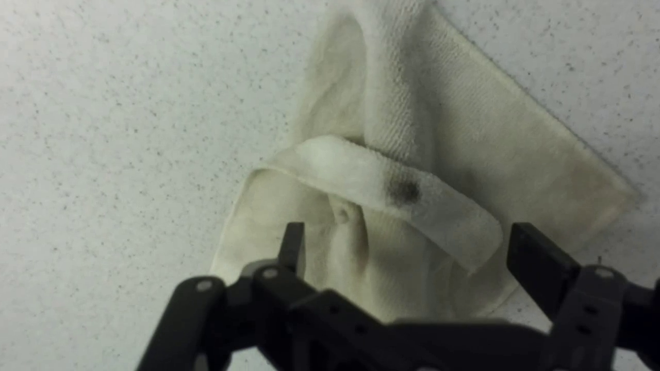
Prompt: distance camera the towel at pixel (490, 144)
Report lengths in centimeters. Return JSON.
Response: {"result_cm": 20.2}

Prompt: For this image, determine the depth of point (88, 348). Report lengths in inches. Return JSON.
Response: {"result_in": 11.7}

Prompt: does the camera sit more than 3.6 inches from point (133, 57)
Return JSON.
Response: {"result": true}

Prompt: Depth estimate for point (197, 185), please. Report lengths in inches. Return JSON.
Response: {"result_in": 9.2}

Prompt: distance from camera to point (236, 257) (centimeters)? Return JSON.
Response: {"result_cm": 24.9}

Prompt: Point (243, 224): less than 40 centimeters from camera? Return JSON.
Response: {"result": true}

